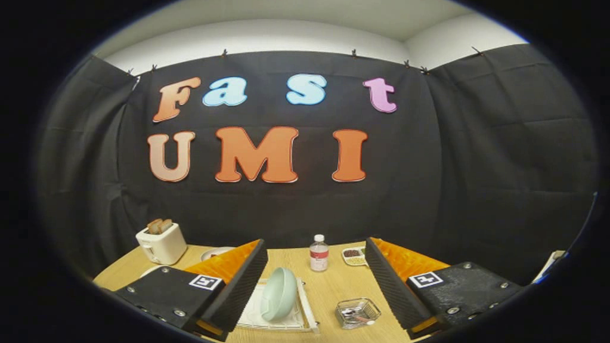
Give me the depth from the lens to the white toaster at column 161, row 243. 48.4 centimeters
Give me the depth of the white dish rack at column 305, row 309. 33.2 centimeters
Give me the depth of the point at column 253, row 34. 84.1 centimeters
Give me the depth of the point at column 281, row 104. 77.6 centimeters
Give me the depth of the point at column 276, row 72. 76.3 centimeters
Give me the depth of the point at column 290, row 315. 35.2 centimeters
